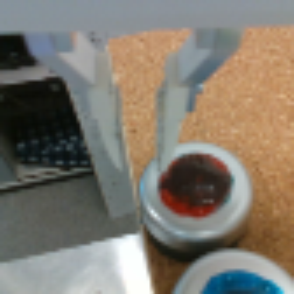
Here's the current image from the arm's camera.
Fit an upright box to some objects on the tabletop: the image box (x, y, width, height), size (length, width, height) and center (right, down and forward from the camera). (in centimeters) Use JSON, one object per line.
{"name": "silver round tin", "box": [140, 144, 112, 112], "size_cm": [6.6, 6.1, 4.0], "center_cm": [3.0, 3.6, 22.8]}

